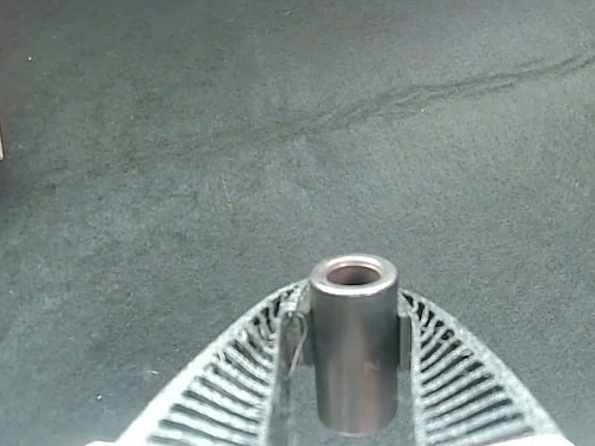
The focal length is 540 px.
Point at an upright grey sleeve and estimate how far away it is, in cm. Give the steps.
Location: (355, 342)
Edge pixels: (351, 255), (351, 435)
Apparent size = 435 − 255 = 180 px
Physical size ≈ 4.2 cm
Distance = focal length × physical size ÷ apparent size = 540 × 4.2 ÷ 180 = 12.6 cm
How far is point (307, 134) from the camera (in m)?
0.306
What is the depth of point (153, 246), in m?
0.259
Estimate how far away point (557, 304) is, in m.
0.273
